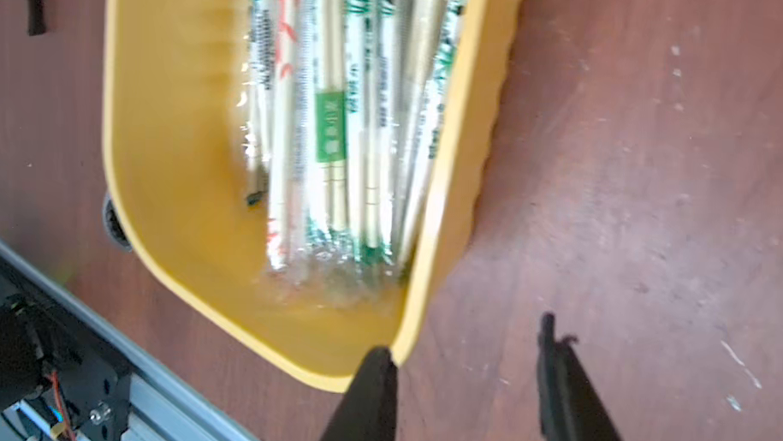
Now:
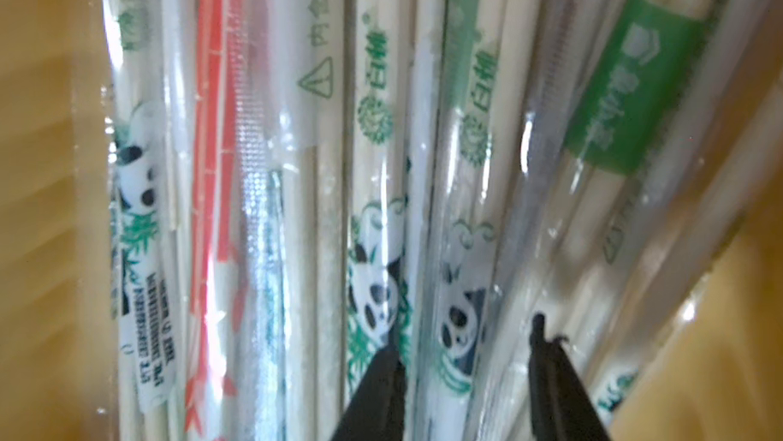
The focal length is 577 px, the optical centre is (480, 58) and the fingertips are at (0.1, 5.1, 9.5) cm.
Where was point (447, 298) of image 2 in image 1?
out of view
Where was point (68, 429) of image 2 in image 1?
[222, 145]
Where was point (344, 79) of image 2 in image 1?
out of view
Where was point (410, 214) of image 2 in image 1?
out of view
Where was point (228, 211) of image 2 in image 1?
out of view
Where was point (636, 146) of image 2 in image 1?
out of view
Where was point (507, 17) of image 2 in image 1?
out of view
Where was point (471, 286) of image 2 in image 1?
out of view
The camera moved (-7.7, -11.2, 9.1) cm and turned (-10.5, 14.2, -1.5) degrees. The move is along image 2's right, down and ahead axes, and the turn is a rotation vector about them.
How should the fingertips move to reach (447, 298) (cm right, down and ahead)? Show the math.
Match in image 1: out of view, so can't triangulate
Depth by eye ≈ 10.0 cm
Right of the camera ≈ -0.6 cm
Down from the camera ≈ 3.9 cm
Offset = (right, down, depth) - fingertips = (-0.6, 3.9, 10.0) - (0.1, 5.1, 9.5) = (-0.7, -1.2, 0.5) cm
If I closed now, would that point be between the fingertips? maybe
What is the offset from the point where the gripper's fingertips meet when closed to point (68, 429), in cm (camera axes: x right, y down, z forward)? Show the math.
Match in image 1: (222, 145)
Lens distortion: small
Without the rotation = (222, 145) rotated by (10.5, -14.2, 1.5) degrees = (27, 34)
Parallax in y = 34 - 429 = -395 px
Pixels from centre = 34 - 58 = -24 px
Depth = (focal length × move down - pixels from centre × move ahead) / parallax = (577 × (-11.2) - (-24) × 9.1) / (-395) = (-6462.4 - (-218.4)) / (-395) = -6244 / (-395) = 15.8 cm
Right of the camera ≈ -11.3 cm
Down from the camera ≈ 9.5 cm
Offset = (right, down, depth) - fingertips = (-11.3, 9.5, 15.8) - (0.1, 5.1, 9.5) = (-11.4, 4.4, 6.3) cm
If I closed now, would that point be between the fingertips? no
